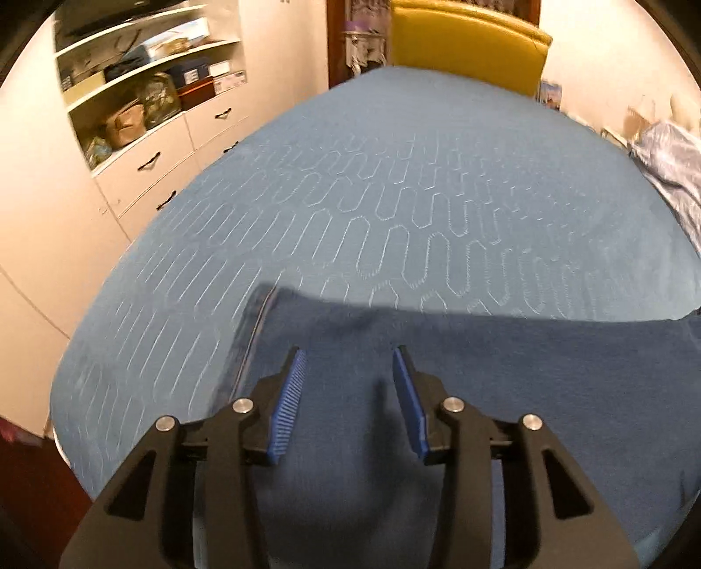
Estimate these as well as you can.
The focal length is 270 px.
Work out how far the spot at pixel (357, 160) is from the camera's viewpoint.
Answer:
Roughly 0.312 m.
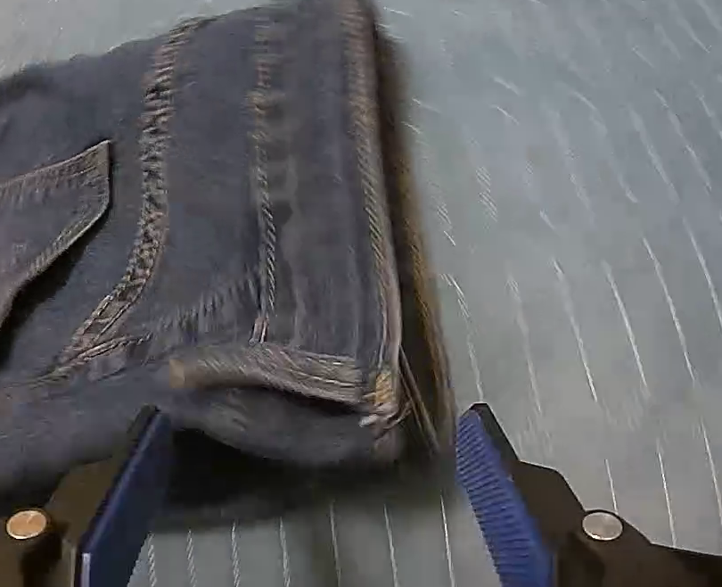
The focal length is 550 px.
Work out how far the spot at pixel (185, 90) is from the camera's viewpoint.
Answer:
Roughly 0.238 m.
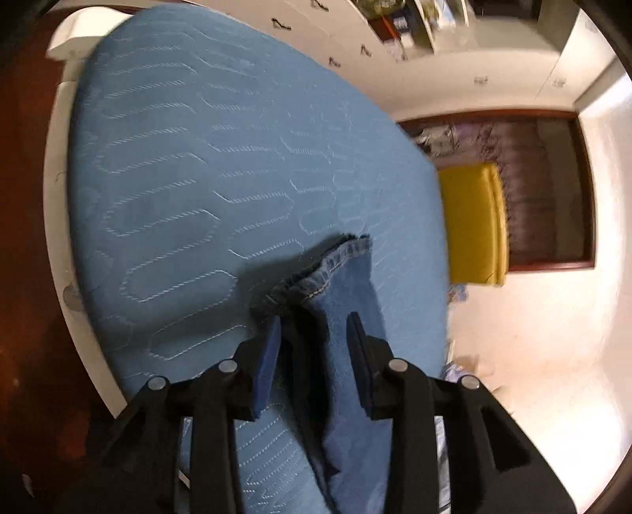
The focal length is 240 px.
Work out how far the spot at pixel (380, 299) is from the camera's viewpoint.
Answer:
Roughly 0.371 m.
